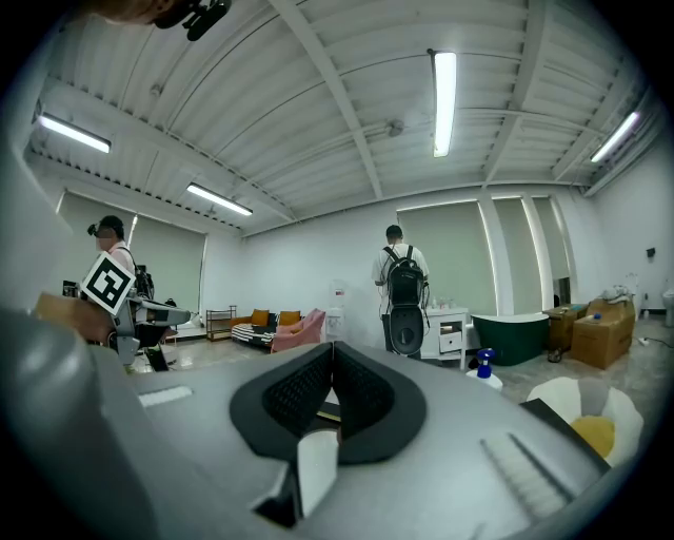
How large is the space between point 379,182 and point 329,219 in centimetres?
120.9

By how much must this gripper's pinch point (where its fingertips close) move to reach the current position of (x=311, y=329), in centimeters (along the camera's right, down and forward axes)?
(-28.1, 72.1, 175.8)

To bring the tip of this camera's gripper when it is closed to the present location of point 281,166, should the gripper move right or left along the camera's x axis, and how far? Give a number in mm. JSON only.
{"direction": "left", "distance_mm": 714}

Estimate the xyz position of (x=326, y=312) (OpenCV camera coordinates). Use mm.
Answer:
(-120, 726, 2438)

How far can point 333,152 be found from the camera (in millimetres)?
1784

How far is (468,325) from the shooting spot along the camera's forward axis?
182.0 centimetres

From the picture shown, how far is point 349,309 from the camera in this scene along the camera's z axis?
2.675 meters

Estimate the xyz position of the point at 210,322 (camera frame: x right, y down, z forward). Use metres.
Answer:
(-2.770, 1.242, 2.911)

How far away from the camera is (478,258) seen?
2.053 metres

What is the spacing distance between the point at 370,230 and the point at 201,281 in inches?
151.47

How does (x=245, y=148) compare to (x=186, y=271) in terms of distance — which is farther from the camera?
(x=186, y=271)

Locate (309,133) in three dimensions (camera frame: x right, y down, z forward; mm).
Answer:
(-287, -1497, 1478)

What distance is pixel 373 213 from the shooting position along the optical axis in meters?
2.797

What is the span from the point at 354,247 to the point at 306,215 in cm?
118.8

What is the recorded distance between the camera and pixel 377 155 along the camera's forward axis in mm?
1828

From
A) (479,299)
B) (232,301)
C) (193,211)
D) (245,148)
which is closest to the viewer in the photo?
(245,148)

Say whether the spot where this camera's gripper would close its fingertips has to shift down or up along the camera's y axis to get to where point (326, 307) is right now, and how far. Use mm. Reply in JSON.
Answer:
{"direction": "down", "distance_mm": 694}

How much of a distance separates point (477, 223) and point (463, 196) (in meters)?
0.516

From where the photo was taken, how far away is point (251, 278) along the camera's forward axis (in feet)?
12.344

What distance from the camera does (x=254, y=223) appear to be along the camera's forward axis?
145.25 inches

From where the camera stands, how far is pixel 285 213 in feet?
9.964

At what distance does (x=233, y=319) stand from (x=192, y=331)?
3.272 feet

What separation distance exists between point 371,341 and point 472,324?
155.6 cm

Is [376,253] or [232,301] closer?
[376,253]

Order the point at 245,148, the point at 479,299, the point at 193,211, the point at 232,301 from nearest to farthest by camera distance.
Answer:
1. the point at 245,148
2. the point at 479,299
3. the point at 193,211
4. the point at 232,301

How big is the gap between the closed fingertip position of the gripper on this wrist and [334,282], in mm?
2456
